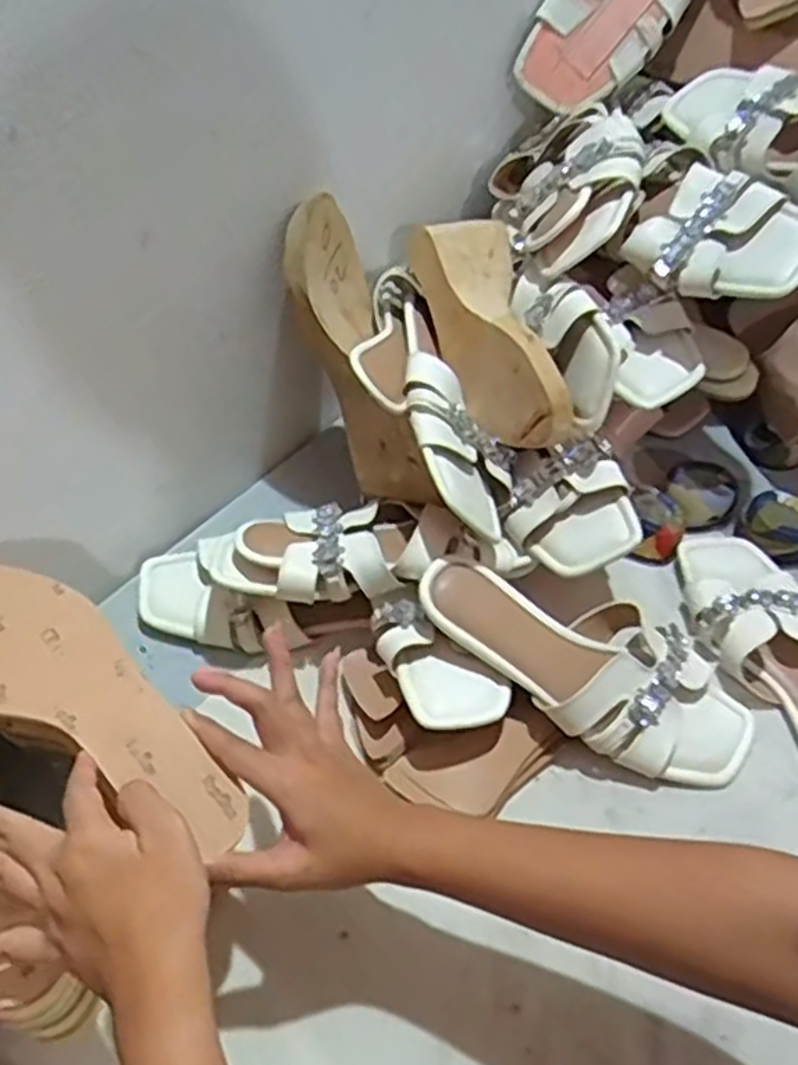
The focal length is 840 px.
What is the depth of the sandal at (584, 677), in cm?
58.3
